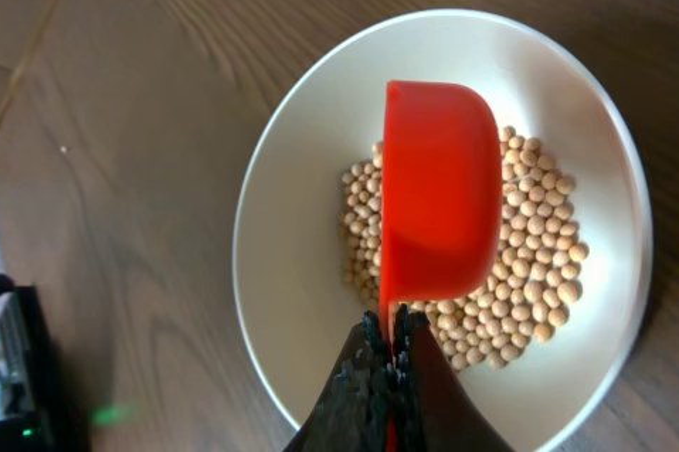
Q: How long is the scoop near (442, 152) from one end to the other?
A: approximately 52 mm
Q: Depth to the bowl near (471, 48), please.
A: approximately 175 mm
